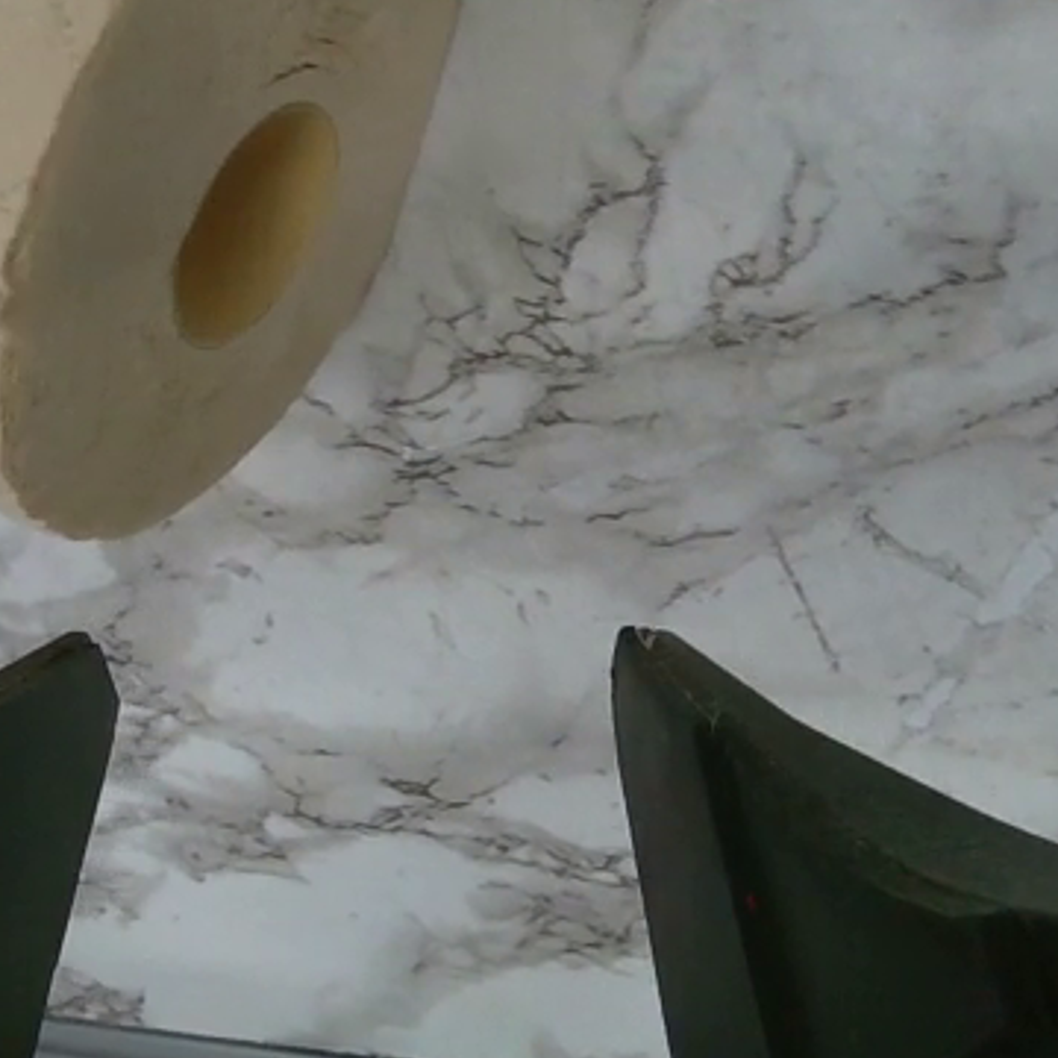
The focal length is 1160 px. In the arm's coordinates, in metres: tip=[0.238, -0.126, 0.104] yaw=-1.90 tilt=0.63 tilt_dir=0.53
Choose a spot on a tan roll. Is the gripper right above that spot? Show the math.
Tan roll: pixel (7, 107)
Spot straight below the gripper: (602, 415)
Gap right in the image ≈ -0.036 m
Gap up in the image ≈ 0.067 m
Image right, in the arm's axes = (cos(yaw), sin(yaw)) = (cos(-1.90), sin(-1.90)) = (-0.323, -0.946)
Image up, in the arm's axes = (-sin(yaw), cos(yaw)) = (0.946, -0.323)
Move = gap right · image right + gap up · image up = -0.036 · (-0.323, -0.946) + 0.067 · (0.946, -0.323) = (0.075, 0.012) m
New position = tip + move = (0.238, -0.126) + (0.075, 0.012) = (0.313, -0.114) m
Length of the move = √(0.075² + 0.012²) = 0.076 m
Lined up (within 0.02 m)? 0.076 ≥ 0.02, so no
